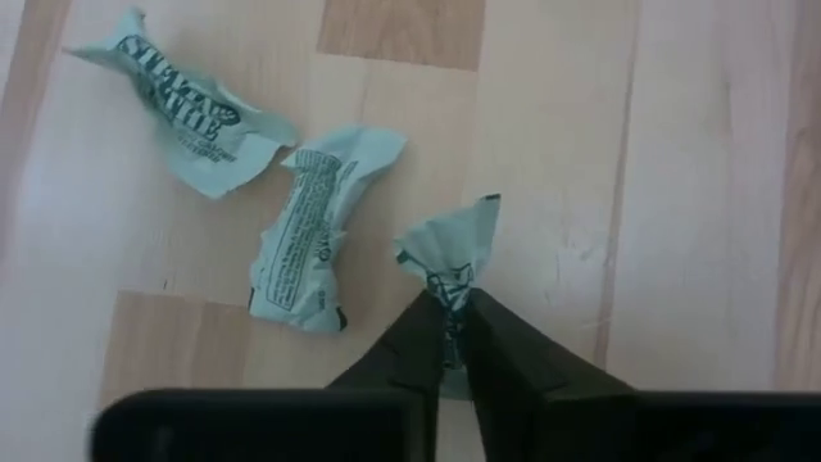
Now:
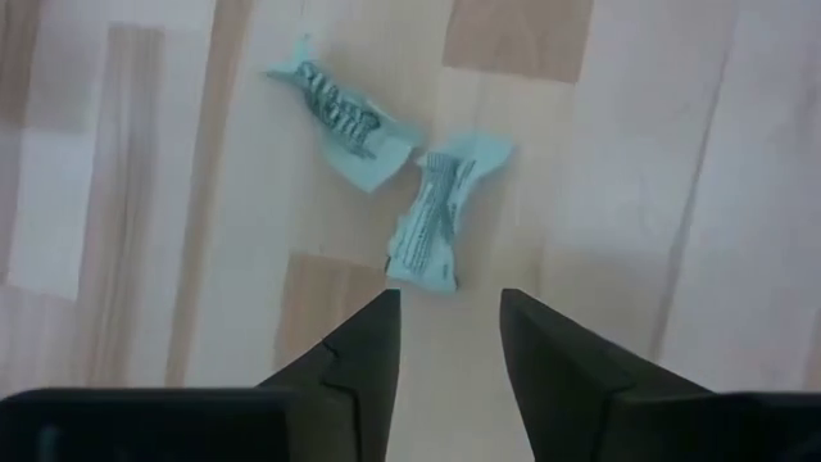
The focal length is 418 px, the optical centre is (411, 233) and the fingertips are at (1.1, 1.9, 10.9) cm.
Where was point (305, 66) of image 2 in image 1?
[130, 40]
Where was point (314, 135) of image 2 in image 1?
[151, 131]
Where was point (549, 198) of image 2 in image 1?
[455, 204]
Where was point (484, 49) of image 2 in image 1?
[367, 36]
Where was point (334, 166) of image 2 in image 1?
[174, 171]
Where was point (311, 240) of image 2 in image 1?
[148, 275]
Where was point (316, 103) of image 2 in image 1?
[151, 90]
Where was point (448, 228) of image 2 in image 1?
[323, 245]
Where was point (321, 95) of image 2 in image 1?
[152, 78]
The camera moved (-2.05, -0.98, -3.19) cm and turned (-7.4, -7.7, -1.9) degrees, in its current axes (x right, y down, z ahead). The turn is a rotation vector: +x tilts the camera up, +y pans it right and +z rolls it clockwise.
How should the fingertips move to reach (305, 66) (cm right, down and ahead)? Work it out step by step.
In image 1: (130, 40)
Lens distortion: small
Without the rotation = (130, 40) rotated by (7.4, 7.7, 1.9) degrees = (196, -20)
Disparity in x = 196 - 305 = -109 px
Pixels from centre = 196 - 411 = -215 px
Depth = (focal length * move right - pixels from centre * move ahead) / disparity = (418 * (-2.05) - (-215) * (-3.19)) / (-109) = (-856.9 - 685.85) / (-109) = -1542.75 / (-109) = 14.2 cm
Right of the camera = (x - centre x) * depth / focal length = (305 - 411) * 14.2 / 418 = -3.6 cm
Down from the camera = (y - centre y) * depth / focal length = (66 - 233) * 14.2 / 418 = -5.7 cm
Offset = (right, down, depth) - fingertips = (-3.6, -5.7, 14.2) - (1.1, 1.9, 10.9) = (-4.7, -7.6, 3.3) cm
Between the fingers? no
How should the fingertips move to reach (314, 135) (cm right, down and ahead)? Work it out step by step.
In image 1: (151, 131)
Lens distortion: small
Without the rotation = (151, 131) rotated by (7.4, 7.7, 1.9) degrees = (219, 74)
Disparity in x = 219 - 314 = -95 px
Pixels from centre = 219 - 411 = -192 px
Depth = (focal length * move right - pixels from centre * move ahead) / disparity = (418 * (-2.05) - (-192) * (-3.19)) / (-95) = (-856.9 - 612.48) / (-95) = -1469.38 / (-95) = 15.5 cm
Right of the camera = (x - centre x) * depth / focal length = (314 - 411) * 15.5 / 418 = -3.6 cm
Down from the camera = (y - centre y) * depth / focal length = (135 - 233) * 15.5 / 418 = -3.6 cm
Offset = (right, down, depth) - fingertips = (-3.6, -3.6, 15.5) - (1.1, 1.9, 10.9) = (-4.7, -5.5, 4.6) cm
Between the fingers? no
